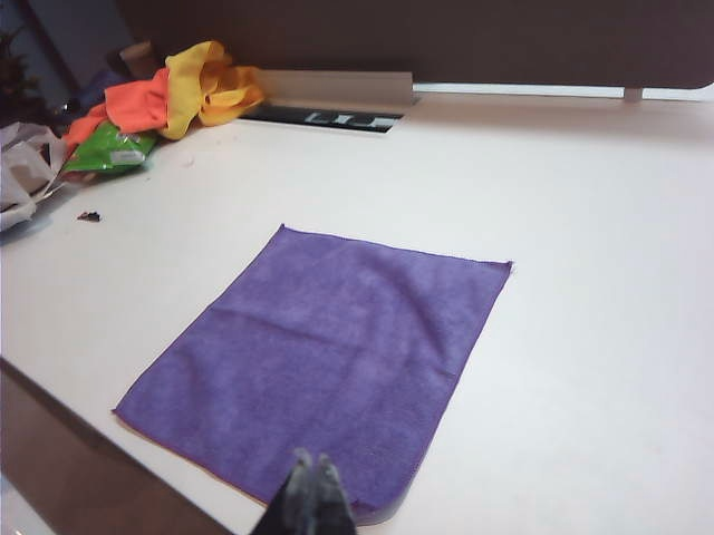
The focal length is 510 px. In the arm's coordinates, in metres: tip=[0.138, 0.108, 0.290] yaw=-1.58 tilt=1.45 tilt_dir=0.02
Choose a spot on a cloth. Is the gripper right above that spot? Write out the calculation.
Cloth: at (329, 362)
Where the gripper would land: below the image
Offset right in the image ≈ -0.085 m
Offset up in the image ≈ 0.256 m
Image right, in the arm's axes = (cos(yaw), sin(yaw)) = (cos(-1.58), sin(-1.58)) = (-0.009, -1.000)
Image up, in the arm's axes = (-sin(yaw), cos(yaw)) = (1.000, -0.009)
Move = offset right × image right + offset up × image up = -0.085 × (-0.009, -1.000) + 0.256 × (1.000, -0.009) = (0.257, 0.083) m
New position = tip + move = (0.138, 0.108) + (0.257, 0.083) = (0.395, 0.191) m
Distance to move = √(0.257² + 0.083²) = 0.270 m
Lined up (within 0.02 m)? 0.270 ≥ 0.02, so no
